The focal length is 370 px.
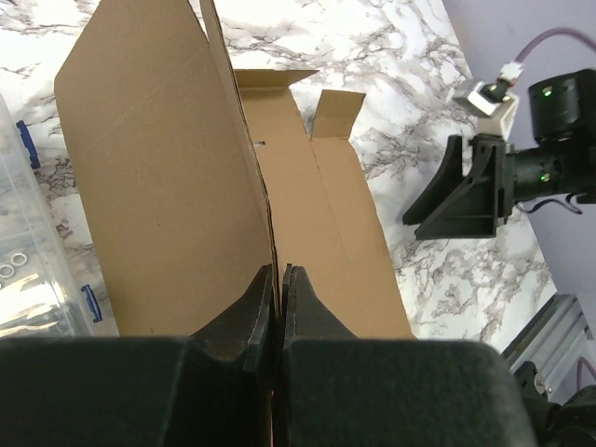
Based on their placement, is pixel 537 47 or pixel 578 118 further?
pixel 537 47

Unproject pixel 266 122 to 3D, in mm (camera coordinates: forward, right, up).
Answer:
(383, -36, 111)

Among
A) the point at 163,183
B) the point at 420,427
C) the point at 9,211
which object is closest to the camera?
the point at 420,427

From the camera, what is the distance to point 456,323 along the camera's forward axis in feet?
1.632

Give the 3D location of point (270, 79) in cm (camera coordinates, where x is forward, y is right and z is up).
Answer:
(38.5, -3.2, 15.7)

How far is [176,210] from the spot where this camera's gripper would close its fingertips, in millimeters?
75

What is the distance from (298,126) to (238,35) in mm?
120

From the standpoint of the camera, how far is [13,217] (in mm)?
260

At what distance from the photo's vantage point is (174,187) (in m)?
0.186

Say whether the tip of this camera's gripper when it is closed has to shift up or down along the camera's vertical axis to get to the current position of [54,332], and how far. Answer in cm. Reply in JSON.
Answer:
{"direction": "down", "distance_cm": 5.4}

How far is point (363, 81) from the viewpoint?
496 mm

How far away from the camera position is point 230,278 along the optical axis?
0.168 m

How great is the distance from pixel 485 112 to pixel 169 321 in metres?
0.365

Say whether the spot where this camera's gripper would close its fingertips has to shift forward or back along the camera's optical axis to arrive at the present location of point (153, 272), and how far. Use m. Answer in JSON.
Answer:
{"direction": "forward", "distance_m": 0.068}

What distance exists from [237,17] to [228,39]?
36 mm

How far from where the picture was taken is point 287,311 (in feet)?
0.312

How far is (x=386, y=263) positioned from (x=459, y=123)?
12.30 inches

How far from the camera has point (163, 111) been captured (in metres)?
0.181

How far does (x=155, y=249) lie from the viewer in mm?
210

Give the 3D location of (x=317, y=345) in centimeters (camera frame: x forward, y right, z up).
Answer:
(3.4, 0.1, -1.1)

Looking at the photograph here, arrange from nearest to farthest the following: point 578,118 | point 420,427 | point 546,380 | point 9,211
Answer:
1. point 420,427
2. point 9,211
3. point 578,118
4. point 546,380

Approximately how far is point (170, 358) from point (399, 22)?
0.655 m

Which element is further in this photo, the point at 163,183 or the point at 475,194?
the point at 475,194

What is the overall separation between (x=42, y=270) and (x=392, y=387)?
299mm

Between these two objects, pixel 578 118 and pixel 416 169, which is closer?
pixel 578 118

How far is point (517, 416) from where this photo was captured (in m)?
0.030

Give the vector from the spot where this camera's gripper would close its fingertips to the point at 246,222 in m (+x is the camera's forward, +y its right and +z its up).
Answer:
(0.005, -0.016, 0.021)
